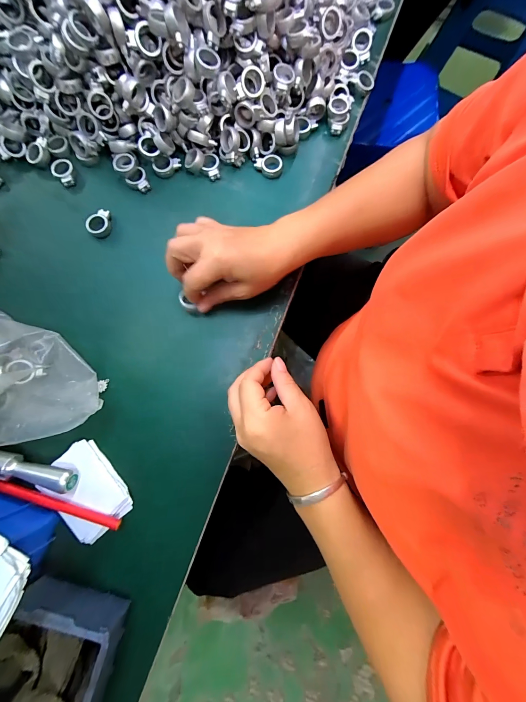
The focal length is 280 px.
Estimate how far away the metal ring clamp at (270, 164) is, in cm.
35.0
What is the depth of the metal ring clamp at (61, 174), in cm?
34.8
